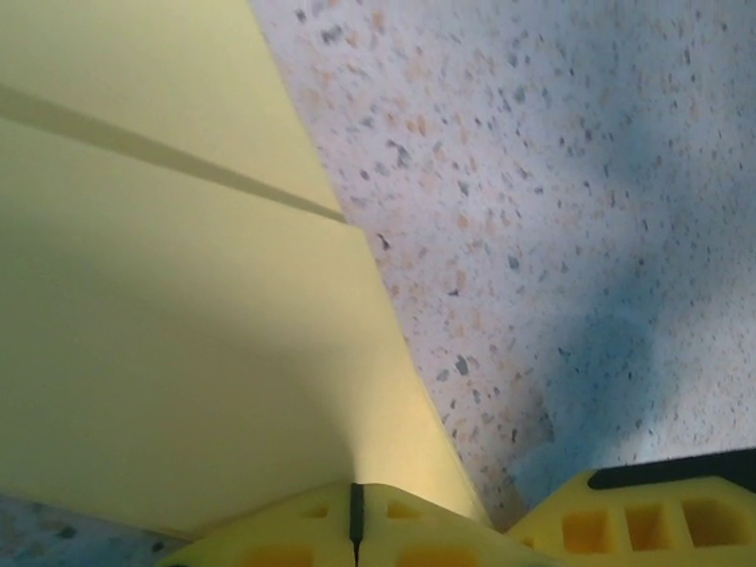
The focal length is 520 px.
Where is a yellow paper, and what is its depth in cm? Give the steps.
Pixel: (164, 349)
Endpoints: (143, 526), (233, 191)
Span in the image = √((233 - 143)² + (526 - 191)²) = 347 px
Actual span ≈ 4.9 cm
Distance = focal length · actual span / span in the image = 520 · 4.9 / 347 = 7.3 cm
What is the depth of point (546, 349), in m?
0.130
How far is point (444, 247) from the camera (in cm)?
10.2
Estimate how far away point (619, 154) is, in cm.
13.8
